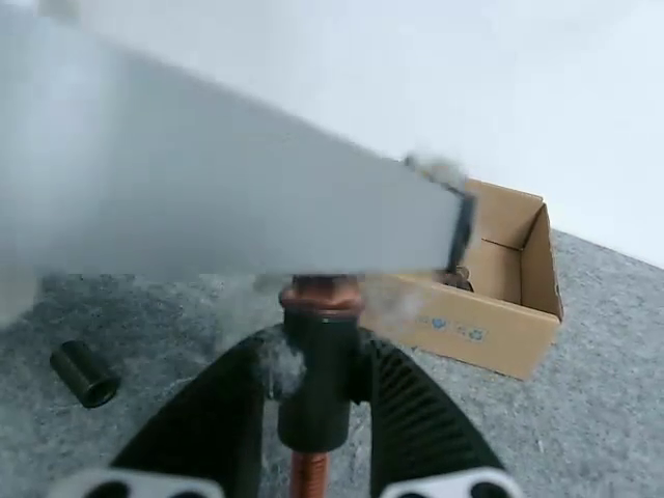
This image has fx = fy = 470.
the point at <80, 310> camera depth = 27.1 centimeters.
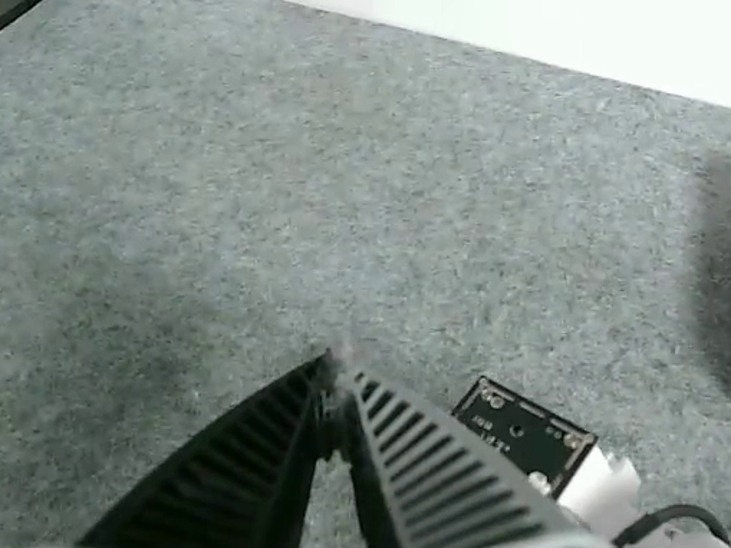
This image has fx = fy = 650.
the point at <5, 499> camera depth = 28.1 centimeters.
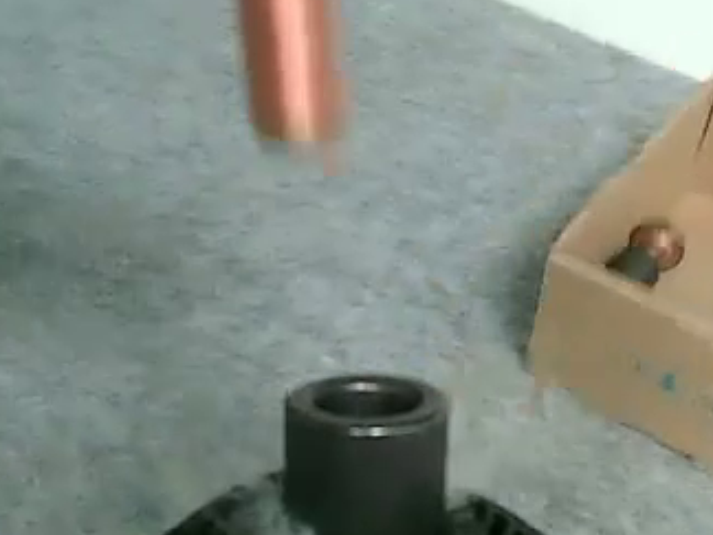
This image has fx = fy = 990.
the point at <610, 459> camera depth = 29.2 centimeters.
